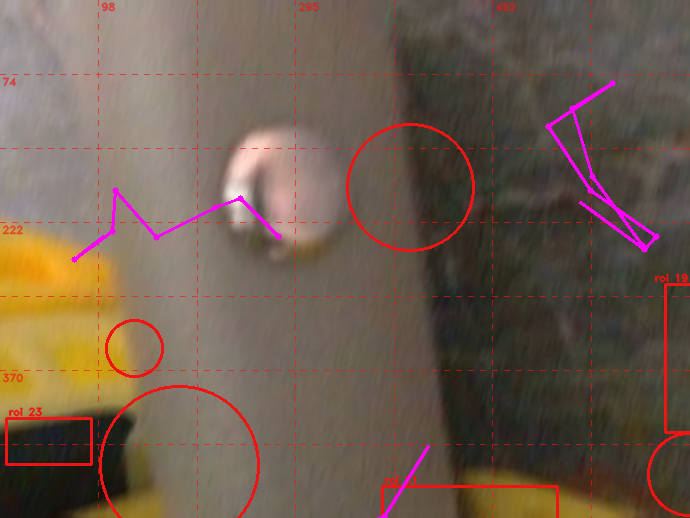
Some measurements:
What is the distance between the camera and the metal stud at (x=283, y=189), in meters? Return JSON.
{"value_m": 0.050}
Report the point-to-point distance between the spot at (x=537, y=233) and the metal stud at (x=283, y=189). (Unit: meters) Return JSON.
{"value_m": 0.045}
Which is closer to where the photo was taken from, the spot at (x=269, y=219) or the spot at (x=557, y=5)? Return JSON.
{"value": "spot at (x=269, y=219)"}
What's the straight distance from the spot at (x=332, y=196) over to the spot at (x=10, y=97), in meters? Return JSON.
{"value_m": 0.117}
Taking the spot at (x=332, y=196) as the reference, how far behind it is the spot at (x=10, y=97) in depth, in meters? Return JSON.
{"value_m": 0.099}
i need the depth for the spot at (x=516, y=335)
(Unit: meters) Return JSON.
{"value_m": 0.095}
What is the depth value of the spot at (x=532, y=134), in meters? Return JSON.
{"value_m": 0.086}
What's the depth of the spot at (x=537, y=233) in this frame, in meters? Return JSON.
{"value_m": 0.089}
